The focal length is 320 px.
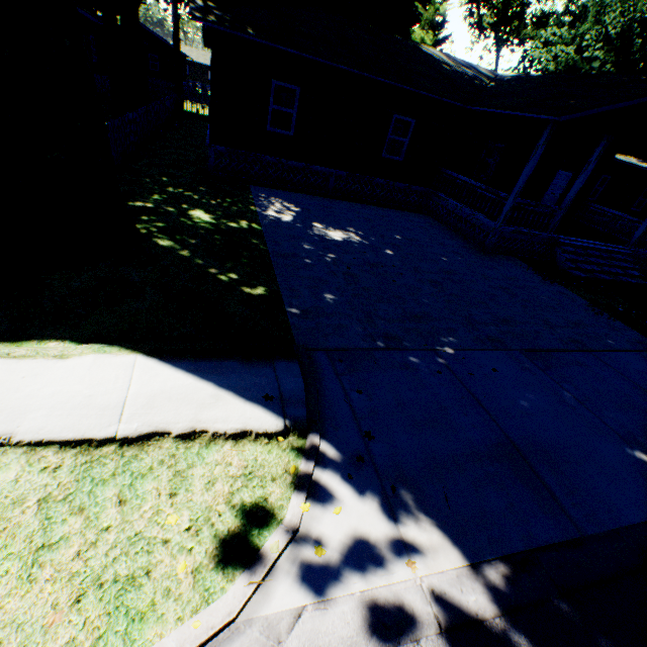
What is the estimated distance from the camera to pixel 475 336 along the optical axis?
22.4 ft

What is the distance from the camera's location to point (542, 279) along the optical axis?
11203mm

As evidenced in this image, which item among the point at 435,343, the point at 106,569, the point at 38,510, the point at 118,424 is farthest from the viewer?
the point at 435,343

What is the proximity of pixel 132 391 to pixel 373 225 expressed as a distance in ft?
33.5

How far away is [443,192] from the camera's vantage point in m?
15.9

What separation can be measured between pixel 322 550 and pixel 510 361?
511cm

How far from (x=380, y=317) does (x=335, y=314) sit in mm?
978

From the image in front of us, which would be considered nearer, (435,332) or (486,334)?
(435,332)

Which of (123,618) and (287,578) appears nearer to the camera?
(123,618)

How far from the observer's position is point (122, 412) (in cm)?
346

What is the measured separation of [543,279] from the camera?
441 inches

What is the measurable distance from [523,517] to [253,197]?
11.4 meters

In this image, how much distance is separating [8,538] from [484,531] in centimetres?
417

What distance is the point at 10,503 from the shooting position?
8.50 ft

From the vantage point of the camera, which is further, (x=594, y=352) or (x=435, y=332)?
(x=594, y=352)

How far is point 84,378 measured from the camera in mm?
3705

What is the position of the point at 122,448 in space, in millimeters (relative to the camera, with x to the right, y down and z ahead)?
(-1957, 1217, 3154)

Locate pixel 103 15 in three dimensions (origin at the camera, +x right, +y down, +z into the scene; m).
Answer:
(-8.68, -12.15, 12.77)

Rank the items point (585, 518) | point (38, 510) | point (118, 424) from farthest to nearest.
point (585, 518) → point (118, 424) → point (38, 510)

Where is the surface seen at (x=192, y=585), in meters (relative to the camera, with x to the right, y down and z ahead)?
(-0.98, 1.97, 2.43)

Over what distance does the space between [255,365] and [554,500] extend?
405 cm

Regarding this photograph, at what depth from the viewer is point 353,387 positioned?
4.63 metres

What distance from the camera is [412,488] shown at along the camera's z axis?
3.56 meters
